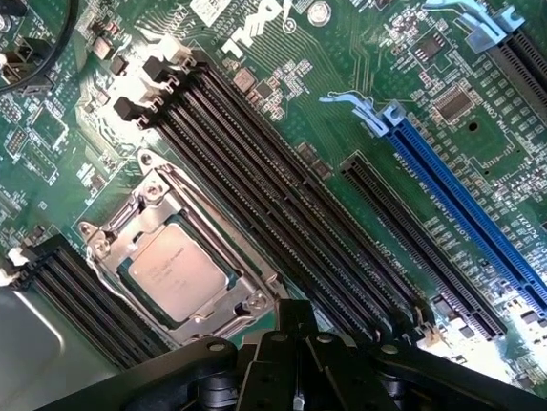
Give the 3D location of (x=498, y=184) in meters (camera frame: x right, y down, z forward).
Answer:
(0.082, -0.008, 0.139)

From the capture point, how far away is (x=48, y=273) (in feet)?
0.668

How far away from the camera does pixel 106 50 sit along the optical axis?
156 mm

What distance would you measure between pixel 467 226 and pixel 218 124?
101 mm

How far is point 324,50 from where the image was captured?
5.44 inches

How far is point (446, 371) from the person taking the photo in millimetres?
93

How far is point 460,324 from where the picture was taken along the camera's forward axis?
157mm

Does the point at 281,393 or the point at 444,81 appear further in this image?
the point at 444,81

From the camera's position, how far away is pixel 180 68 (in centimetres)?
14.2

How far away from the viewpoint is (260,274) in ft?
0.570

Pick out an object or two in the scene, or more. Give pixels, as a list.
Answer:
- motherboard (360, 99)

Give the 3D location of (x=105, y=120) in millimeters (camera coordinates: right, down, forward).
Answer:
(-77, -39, 170)

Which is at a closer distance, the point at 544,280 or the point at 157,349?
the point at 544,280

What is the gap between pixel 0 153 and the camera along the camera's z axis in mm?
191

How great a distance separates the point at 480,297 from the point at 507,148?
2.23 inches

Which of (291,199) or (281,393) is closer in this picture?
(281,393)

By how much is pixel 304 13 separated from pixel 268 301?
4.74 inches

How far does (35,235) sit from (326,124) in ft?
0.552
